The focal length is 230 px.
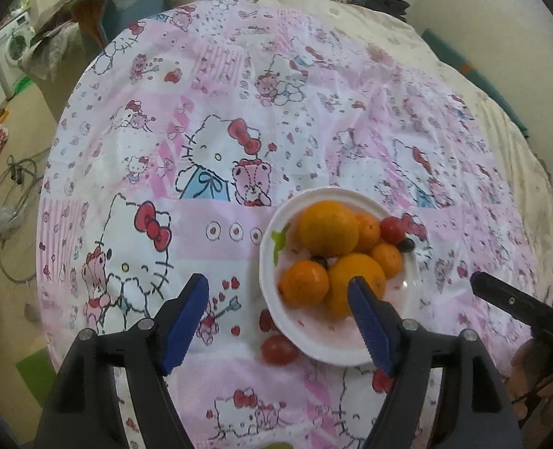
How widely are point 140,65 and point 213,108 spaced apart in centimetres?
14.8

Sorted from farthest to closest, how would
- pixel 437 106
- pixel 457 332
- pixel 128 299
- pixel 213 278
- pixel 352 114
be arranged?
pixel 437 106, pixel 352 114, pixel 457 332, pixel 213 278, pixel 128 299

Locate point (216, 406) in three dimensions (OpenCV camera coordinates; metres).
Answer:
(-0.053, 0.161, 0.148)

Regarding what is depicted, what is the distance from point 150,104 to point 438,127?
1.909ft

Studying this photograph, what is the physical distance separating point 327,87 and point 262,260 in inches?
13.92

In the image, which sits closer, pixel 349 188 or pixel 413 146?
pixel 349 188

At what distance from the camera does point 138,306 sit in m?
0.159

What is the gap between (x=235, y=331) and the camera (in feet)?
0.626

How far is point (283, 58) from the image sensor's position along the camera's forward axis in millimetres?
339

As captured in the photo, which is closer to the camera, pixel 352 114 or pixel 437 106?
pixel 352 114

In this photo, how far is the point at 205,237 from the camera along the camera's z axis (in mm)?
208

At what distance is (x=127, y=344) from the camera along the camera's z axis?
0.058 metres

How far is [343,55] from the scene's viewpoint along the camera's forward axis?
45.0 cm

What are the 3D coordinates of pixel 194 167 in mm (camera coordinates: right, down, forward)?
(-89, -62, 231)

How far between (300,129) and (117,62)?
29.4cm

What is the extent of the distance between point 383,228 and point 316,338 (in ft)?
0.472

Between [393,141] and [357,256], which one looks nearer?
[357,256]

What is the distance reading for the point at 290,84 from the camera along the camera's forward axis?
330 mm

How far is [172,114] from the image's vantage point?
0.251 metres

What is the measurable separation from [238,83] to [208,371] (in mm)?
388

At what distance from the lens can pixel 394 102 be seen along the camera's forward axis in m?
0.391

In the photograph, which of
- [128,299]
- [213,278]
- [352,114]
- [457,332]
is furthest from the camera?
[352,114]

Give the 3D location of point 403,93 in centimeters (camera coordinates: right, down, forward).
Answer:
(28.1, -28.9, 38.7)
